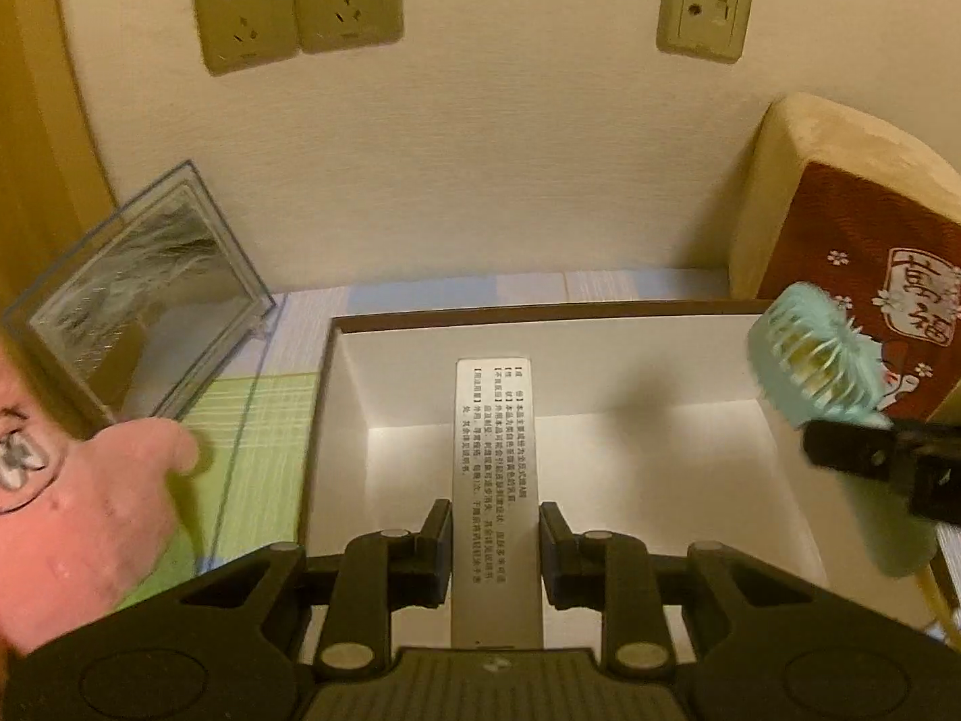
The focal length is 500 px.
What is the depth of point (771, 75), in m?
0.353
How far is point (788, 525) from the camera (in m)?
0.330
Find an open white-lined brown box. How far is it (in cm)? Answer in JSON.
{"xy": [677, 380], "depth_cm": 37.1}
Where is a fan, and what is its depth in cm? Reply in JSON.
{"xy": [811, 366], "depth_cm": 15.8}
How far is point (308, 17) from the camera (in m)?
0.293
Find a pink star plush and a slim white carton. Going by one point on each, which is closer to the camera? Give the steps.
Pink star plush: at (71, 495), depth ≈ 19.6 cm
Slim white carton: at (498, 460), depth ≈ 13.9 cm
Depths: 13.9 < 19.6
Closer: slim white carton
